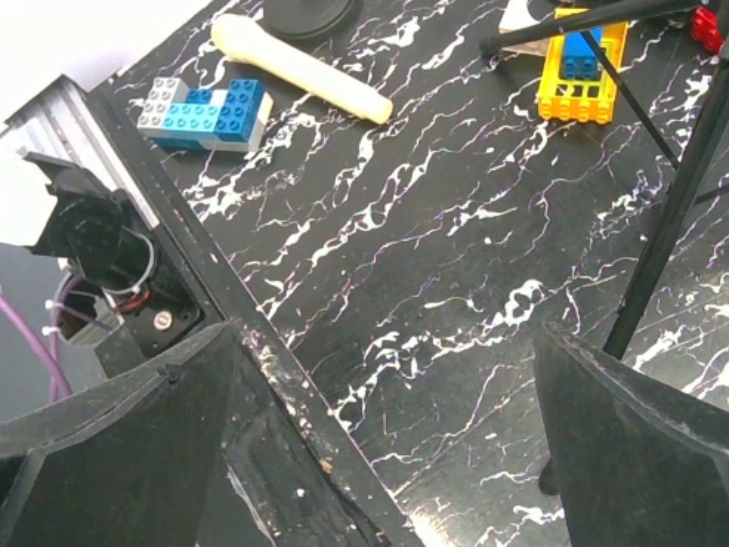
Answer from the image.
* **est. distance the surface at (169, 212) to the tripod leg at pixel (685, 195):** 50.1 cm.
* **front-most of the surface at (126, 179), the tripod leg at pixel (685, 195):** The tripod leg at pixel (685, 195).
* **Euclidean the surface at (241, 309)–the surface at (500, 396):** 25.6 cm.
* **range the surface at (351, 219) to the surface at (45, 475):** 48.8 cm.
* **the surface at (169, 212) or the surface at (500, 396) farther away:** The surface at (169, 212).
